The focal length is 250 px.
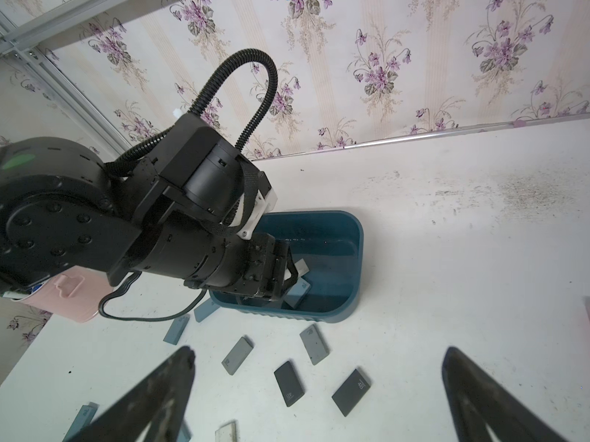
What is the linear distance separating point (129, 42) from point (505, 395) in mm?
785

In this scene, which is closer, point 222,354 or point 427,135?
point 222,354

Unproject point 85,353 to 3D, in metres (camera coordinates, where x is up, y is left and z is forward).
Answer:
(-0.236, 0.396, 0.507)

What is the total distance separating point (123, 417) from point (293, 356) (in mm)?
332

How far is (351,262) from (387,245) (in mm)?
68

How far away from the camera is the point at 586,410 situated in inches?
9.10

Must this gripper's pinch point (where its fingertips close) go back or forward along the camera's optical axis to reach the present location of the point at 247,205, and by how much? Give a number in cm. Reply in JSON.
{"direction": "forward", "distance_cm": 13.0}

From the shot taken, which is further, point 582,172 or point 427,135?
point 427,135

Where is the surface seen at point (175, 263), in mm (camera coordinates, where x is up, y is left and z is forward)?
(-33, 96, 211)

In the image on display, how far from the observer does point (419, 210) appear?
1.418 ft

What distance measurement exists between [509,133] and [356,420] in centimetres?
55.3

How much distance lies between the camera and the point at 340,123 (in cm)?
60.3

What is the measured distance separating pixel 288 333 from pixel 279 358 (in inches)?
1.35

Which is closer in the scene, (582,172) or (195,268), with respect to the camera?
(195,268)

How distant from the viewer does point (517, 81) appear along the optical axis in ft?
1.482

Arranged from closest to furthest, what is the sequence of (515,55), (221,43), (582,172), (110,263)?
(110,263) < (582,172) < (515,55) < (221,43)

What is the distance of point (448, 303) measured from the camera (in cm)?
33.0

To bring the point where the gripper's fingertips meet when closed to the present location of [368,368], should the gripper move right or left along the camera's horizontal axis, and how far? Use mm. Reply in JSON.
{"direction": "right", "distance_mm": 90}

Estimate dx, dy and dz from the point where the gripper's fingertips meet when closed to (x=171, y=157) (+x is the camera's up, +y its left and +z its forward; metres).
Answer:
(0.091, 0.092, 0.083)

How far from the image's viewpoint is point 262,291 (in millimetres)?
277

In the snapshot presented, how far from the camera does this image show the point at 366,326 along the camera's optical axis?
1.155 ft

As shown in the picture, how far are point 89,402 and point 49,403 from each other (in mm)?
91

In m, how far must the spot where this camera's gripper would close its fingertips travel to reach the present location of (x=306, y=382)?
0.291

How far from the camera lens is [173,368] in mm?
87

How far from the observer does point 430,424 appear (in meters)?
0.270

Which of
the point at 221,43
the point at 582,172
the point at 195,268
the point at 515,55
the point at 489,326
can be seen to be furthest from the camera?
the point at 221,43

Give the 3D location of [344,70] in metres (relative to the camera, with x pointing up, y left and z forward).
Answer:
(0.299, -0.109, 0.521)
